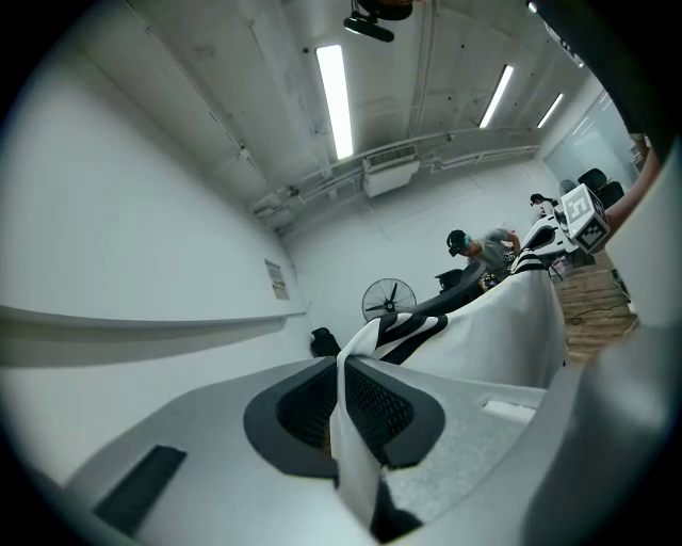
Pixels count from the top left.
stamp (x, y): Not in the image.
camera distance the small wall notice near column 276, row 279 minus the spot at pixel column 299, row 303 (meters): -0.43
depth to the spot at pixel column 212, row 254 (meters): 1.09
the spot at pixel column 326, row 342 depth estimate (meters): 2.35
